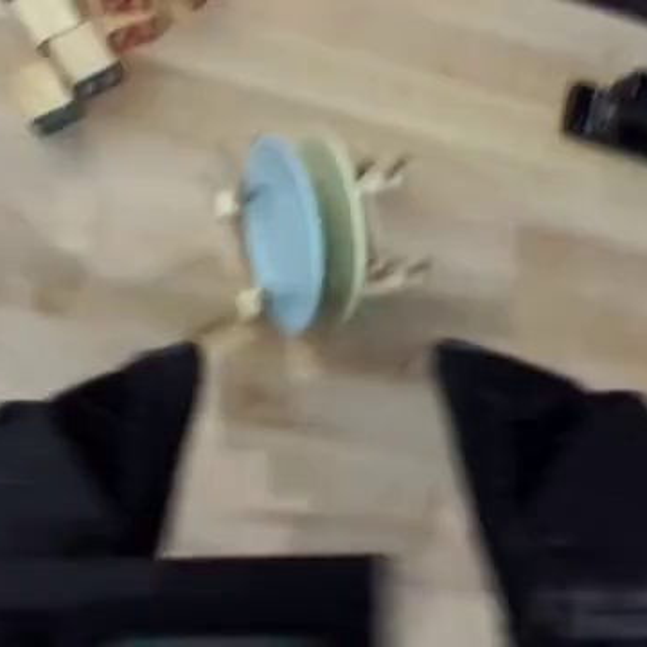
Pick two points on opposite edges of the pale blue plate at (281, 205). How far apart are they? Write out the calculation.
Actual size ≈ 10.8 cm
Opposite edges: (277, 138), (290, 333)
Size in pixels = √((290 − 277)² + (333 − 138)²) = 195 px
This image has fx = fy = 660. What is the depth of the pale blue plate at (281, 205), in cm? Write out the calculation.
Depth = focal length × actual size ÷ size in pixels = 660 × 10.8 ÷ 195 = 36.6 cm
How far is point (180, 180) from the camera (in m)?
0.432
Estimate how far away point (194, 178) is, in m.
0.434
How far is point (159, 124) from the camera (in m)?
0.432
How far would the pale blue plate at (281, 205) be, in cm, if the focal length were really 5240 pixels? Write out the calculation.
Depth = focal length × actual size ÷ size in pixels = 5240 × 10.8 ÷ 195 = 290.2 cm
